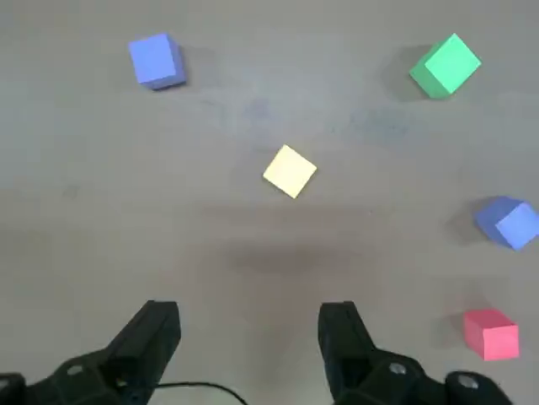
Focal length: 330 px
estimated width of the yellow cube seen at (290, 171) (cm): 6.5
camera-nearest of the green cube seen at (445, 64) and the red cube seen at (490, 333): green cube
